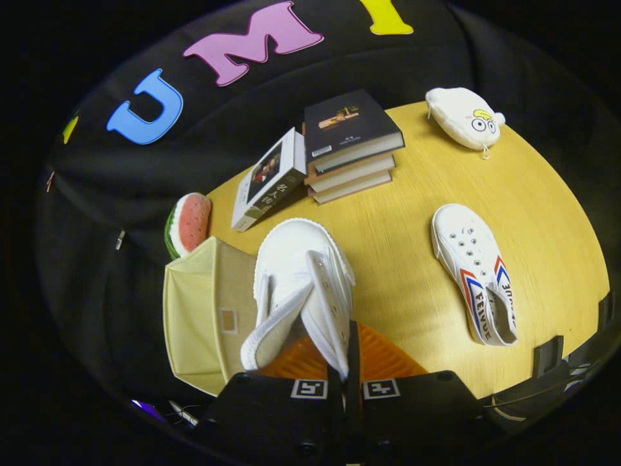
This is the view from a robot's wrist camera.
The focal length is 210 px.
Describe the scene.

A gripper holds a white shoe over a light wooden table, with another white shoe with red and blue stripes lying to the right. Books, a watermelon-patterned item, a white plush-like item with a cartoon face and a beige open box are also around the table. Behind it, colorful letters are attached to a black backdrop.

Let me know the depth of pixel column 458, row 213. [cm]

25.7

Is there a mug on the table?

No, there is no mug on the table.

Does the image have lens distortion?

Yes, a strong fisheye effect with dark corners.

